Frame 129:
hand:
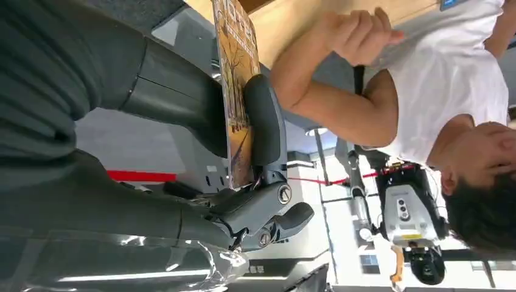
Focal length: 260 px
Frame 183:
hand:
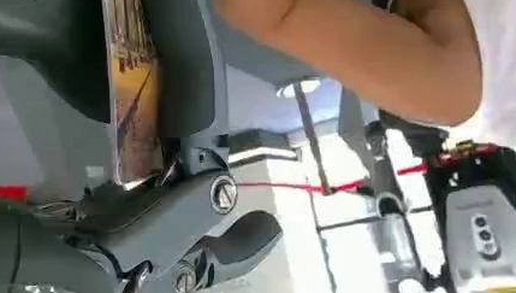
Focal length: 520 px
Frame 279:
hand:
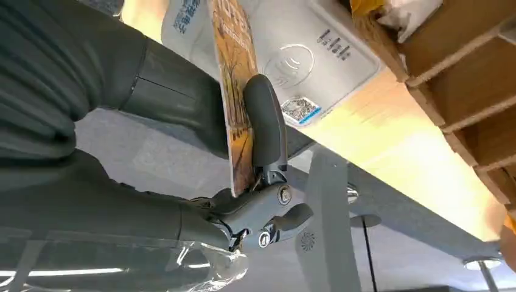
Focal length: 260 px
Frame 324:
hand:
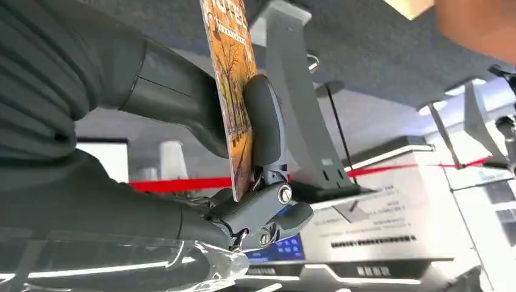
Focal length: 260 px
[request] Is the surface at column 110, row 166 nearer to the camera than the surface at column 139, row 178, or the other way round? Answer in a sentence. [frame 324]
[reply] Depth-wise, of the surface at column 139, row 178 and the surface at column 110, row 166, the nearer is the surface at column 110, row 166.
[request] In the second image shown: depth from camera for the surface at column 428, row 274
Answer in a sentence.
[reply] By my estimate, the surface at column 428, row 274 is 198.7cm from the camera.
